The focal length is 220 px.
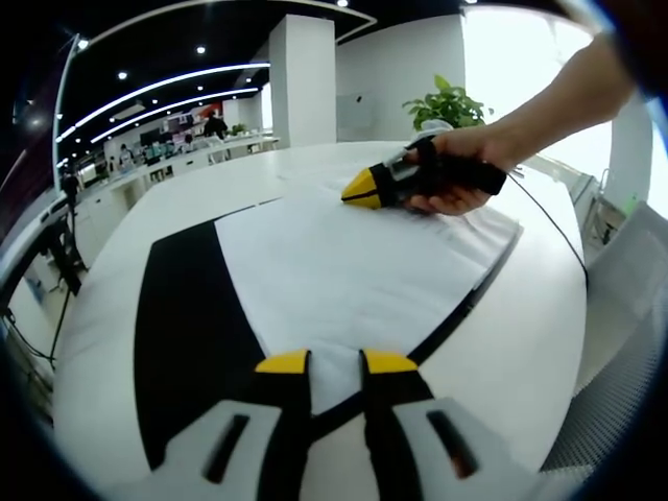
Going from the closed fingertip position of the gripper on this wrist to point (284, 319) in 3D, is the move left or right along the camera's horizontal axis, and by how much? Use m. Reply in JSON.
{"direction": "left", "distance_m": 0.039}

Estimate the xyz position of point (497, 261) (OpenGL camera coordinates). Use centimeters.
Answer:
(17.4, -1.2, -19.0)

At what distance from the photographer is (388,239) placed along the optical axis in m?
0.22

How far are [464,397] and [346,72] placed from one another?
4.24 metres

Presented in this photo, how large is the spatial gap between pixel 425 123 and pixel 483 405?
0.35 meters

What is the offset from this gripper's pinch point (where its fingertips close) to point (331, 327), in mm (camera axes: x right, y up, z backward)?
(-6, 8, -23)

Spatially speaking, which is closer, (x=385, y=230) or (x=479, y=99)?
(x=385, y=230)

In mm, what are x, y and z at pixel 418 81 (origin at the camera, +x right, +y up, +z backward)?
(1074, 2200, -2093)

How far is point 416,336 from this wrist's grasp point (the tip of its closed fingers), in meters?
0.05

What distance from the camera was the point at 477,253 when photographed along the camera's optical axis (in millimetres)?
190

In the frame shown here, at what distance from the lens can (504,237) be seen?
0.21m

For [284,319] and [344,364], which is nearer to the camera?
[344,364]

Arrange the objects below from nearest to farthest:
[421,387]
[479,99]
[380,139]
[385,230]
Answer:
1. [421,387]
2. [385,230]
3. [479,99]
4. [380,139]

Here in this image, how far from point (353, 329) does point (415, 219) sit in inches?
6.66

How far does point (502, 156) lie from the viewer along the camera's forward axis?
173 mm

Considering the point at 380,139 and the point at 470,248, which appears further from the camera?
the point at 380,139

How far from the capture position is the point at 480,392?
0.09 meters

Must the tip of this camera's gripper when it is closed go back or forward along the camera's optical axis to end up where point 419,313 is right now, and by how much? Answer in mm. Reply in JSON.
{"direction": "forward", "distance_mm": 26}

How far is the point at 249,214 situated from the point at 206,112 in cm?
714.3

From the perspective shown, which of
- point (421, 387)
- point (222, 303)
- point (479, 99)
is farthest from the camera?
point (479, 99)

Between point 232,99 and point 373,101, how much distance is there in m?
4.97

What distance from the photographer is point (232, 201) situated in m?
0.36

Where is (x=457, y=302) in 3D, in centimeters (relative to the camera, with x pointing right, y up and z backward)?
(9.3, -3.9, -14.6)

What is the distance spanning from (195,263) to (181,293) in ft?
0.16

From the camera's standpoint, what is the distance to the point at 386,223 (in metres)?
0.25

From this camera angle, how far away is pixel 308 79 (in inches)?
86.89

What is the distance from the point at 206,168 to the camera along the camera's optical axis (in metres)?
0.77
